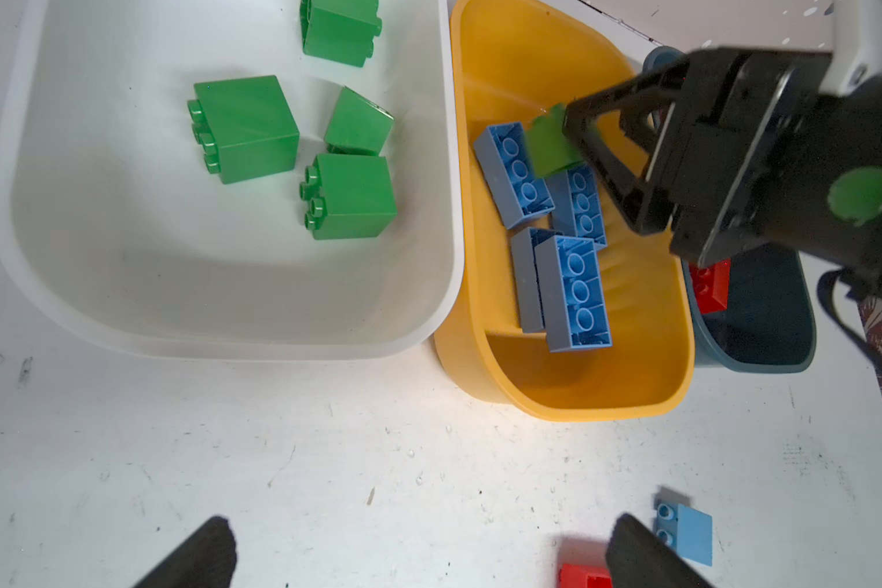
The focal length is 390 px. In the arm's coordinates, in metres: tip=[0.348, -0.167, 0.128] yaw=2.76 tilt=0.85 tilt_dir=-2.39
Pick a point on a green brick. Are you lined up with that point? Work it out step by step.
Green brick: pixel (357, 133)
Spot straight below the gripper: (314, 483)
Gap right in the image ≈ 0.007 m
Gap up in the image ≈ 0.175 m
Image right, in the arm's axes = (cos(yaw), sin(yaw)) = (cos(2.76), sin(2.76)) = (-0.928, 0.372)
Image up, in the arm's axes = (-sin(yaw), cos(yaw)) = (-0.372, -0.928)
Move = gap right · image right + gap up · image up = 0.007 · (-0.928, 0.372) + 0.175 · (-0.372, -0.928) = (-0.072, -0.160) m
Target = tip + move = (0.348, -0.167) + (-0.072, -0.160) = (0.276, -0.327) m
Length of the move = √((-0.072)² + (-0.160)²) = 0.175 m
Lined up (within 0.02 m)? 0.175 ≥ 0.02, so no
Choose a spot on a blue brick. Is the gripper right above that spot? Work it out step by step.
Blue brick: pixel (519, 193)
Spot straight below the gripper: (314, 483)
Gap right in the image ≈ 0.121 m
Gap up in the image ≈ 0.167 m
Image right, in the arm's axes = (cos(yaw), sin(yaw)) = (cos(2.76), sin(2.76)) = (-0.928, 0.372)
Image up, in the arm's axes = (-sin(yaw), cos(yaw)) = (-0.372, -0.928)
Move = gap right · image right + gap up · image up = 0.121 · (-0.928, 0.372) + 0.167 · (-0.372, -0.928) = (-0.174, -0.110) m
Target = tip + move = (0.348, -0.167) + (-0.174, -0.110) = (0.174, -0.277) m
Length of the move = √((-0.174)² + (-0.110)²) = 0.206 m
Lined up (within 0.02 m)? 0.206 ≥ 0.02, so no
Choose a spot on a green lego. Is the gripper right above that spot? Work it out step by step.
Green lego: pixel (245, 128)
Spot straight below the gripper: (314, 483)
Gap right in the image ≈ -0.050 m
Gap up in the image ≈ 0.151 m
Image right, in the arm's axes = (cos(yaw), sin(yaw)) = (cos(2.76), sin(2.76)) = (-0.928, 0.372)
Image up, in the arm's axes = (-sin(yaw), cos(yaw)) = (-0.372, -0.928)
Move = gap right · image right + gap up · image up = -0.050 · (-0.928, 0.372) + 0.151 · (-0.372, -0.928) = (-0.010, -0.159) m
Target = tip + move = (0.348, -0.167) + (-0.010, -0.159) = (0.338, -0.326) m
Length of the move = √((-0.010)² + (-0.159)²) = 0.159 m
Lined up (within 0.02 m)? 0.159 ≥ 0.02, so no
